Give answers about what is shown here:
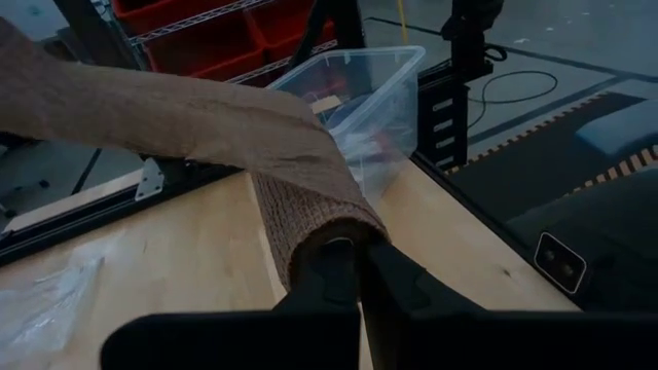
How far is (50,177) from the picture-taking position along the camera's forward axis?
3.02 metres

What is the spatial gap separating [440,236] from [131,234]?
18.75 inches

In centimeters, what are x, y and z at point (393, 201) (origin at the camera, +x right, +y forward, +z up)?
(8.2, 44.2, -1.9)

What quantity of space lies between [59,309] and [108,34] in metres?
0.38

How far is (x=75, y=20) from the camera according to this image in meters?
0.43

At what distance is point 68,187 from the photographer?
274.6 cm

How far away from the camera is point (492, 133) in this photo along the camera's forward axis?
1.84 meters

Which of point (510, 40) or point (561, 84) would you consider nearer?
point (561, 84)

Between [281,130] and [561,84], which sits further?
[561,84]

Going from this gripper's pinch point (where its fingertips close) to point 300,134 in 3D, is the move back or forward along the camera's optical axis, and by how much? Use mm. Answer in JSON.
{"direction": "forward", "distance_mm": 19}

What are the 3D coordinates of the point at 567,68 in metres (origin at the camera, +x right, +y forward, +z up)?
(1.587, 2.211, 0.805)

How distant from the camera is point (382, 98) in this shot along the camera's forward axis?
363 mm

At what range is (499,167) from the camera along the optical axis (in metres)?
1.58

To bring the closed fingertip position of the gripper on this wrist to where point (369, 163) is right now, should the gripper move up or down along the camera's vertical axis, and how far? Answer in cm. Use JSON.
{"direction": "up", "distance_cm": 4.9}

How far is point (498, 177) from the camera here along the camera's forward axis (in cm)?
153.1

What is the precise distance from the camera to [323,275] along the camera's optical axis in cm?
7.2

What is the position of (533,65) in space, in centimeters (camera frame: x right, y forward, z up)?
(145.0, 236.3, 88.1)

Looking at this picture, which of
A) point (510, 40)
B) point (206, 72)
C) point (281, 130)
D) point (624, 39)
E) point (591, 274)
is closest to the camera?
point (281, 130)

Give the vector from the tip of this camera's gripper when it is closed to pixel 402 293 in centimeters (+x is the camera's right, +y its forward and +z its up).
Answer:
(0.4, -4.4, -0.2)

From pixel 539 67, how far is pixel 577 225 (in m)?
2.56

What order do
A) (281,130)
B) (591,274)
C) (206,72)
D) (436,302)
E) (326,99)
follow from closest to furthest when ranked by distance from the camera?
(436,302) → (281,130) → (591,274) → (326,99) → (206,72)

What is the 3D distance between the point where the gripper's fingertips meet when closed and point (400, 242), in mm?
287

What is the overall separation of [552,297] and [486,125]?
1819 millimetres

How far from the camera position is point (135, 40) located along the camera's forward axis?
1.59 m

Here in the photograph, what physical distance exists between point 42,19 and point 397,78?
16.276ft

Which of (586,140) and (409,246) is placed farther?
(586,140)

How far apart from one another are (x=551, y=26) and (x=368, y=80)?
10.609 feet
